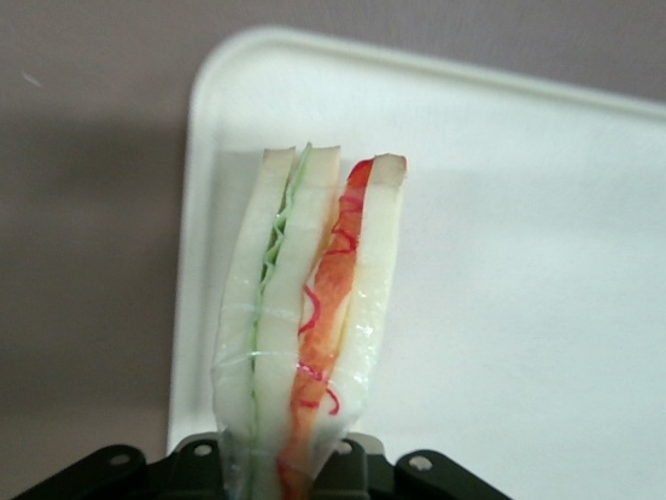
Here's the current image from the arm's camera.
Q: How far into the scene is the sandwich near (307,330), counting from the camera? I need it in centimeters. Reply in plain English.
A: The estimated depth of the sandwich near (307,330) from the camera is 11.2 cm.
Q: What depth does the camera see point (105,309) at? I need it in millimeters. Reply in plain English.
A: Looking through the camera, point (105,309) is about 220 mm away.
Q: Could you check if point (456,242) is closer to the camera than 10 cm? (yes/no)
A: No.
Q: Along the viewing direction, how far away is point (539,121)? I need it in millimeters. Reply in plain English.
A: The camera sees point (539,121) at a depth of 221 mm.
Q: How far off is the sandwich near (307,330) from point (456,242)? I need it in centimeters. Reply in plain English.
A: The distance from point (456,242) to the sandwich near (307,330) is 14.1 cm.
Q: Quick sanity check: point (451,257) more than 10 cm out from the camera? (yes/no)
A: Yes.
